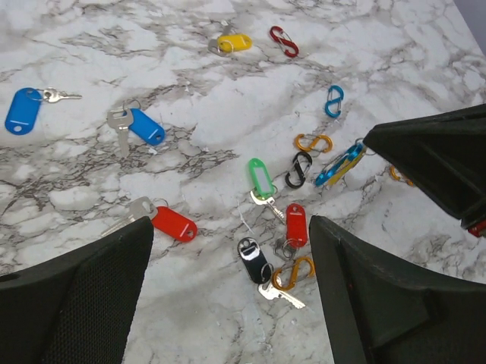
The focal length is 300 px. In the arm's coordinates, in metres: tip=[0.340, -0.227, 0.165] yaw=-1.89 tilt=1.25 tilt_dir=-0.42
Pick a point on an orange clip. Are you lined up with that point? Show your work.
Orange clip: at (292, 282)
Spot straight below the gripper: (188, 258)
Offset right in the image ≈ 0.106 m
Offset up in the image ≈ -0.022 m
Image right, in the arm's axes = (cos(yaw), sin(yaw)) = (cos(-1.89), sin(-1.89)) = (-0.314, -0.949)
Image up, in the arm's axes = (-sin(yaw), cos(yaw)) = (0.949, -0.314)
Move = offset right × image right + offset up × image up = 0.106 × (-0.314, -0.949) + (-0.022) × (0.949, -0.314) = (-0.054, -0.094) m
Goal = tip + move = (0.340, -0.227) + (-0.054, -0.094) = (0.286, -0.321) m
Distance to move = √((-0.054)² + (-0.094)²) = 0.108 m
Lined up (within 0.02 m)? 0.108 ≥ 0.02, so no
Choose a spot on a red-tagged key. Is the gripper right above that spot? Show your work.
Red-tagged key: at (171, 223)
Spot straight below the gripper: (188, 258)
Offset right in the image ≈ -0.020 m
Offset up in the image ≈ 0.030 m
Image right, in the arm's axes = (cos(yaw), sin(yaw)) = (cos(-1.89), sin(-1.89)) = (-0.314, -0.949)
Image up, in the arm's axes = (-sin(yaw), cos(yaw)) = (0.949, -0.314)
Move = offset right × image right + offset up × image up = -0.020 × (-0.314, -0.949) + 0.030 × (0.949, -0.314) = (0.035, 0.010) m
Goal = tip + move = (0.340, -0.227) + (0.035, 0.010) = (0.375, -0.217) m
Distance to move = √(0.035² + 0.010²) = 0.036 m
Lined up (within 0.02 m)? 0.036 ≥ 0.02, so no
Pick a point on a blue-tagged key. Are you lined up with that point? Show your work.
Blue-tagged key: at (27, 98)
Spot straight below the gripper: (188, 258)
Offset right in the image ≈ -0.161 m
Offset up in the image ≈ 0.140 m
Image right, in the arm's axes = (cos(yaw), sin(yaw)) = (cos(-1.89), sin(-1.89)) = (-0.314, -0.949)
Image up, in the arm's axes = (-sin(yaw), cos(yaw)) = (0.949, -0.314)
Move = offset right × image right + offset up × image up = -0.161 × (-0.314, -0.949) + 0.140 × (0.949, -0.314) = (0.183, 0.109) m
Goal = tip + move = (0.340, -0.227) + (0.183, 0.109) = (0.523, -0.118) m
Distance to move = √(0.183² + 0.109²) = 0.213 m
Lined up (within 0.02 m)? 0.213 ≥ 0.02, so no
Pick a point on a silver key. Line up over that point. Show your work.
Silver key: at (140, 208)
Spot straight below the gripper: (188, 258)
Offset right in the image ≈ -0.048 m
Offset up in the image ≈ 0.044 m
Image right, in the arm's axes = (cos(yaw), sin(yaw)) = (cos(-1.89), sin(-1.89)) = (-0.314, -0.949)
Image up, in the arm's axes = (-sin(yaw), cos(yaw)) = (0.949, -0.314)
Move = offset right × image right + offset up × image up = -0.048 × (-0.314, -0.949) + 0.044 × (0.949, -0.314) = (0.057, 0.032) m
Goal = tip + move = (0.340, -0.227) + (0.057, 0.032) = (0.397, -0.195) m
Distance to move = √(0.057² + 0.032²) = 0.065 m
Already lined up (within 0.02 m)? 0.065 ≥ 0.02, so no
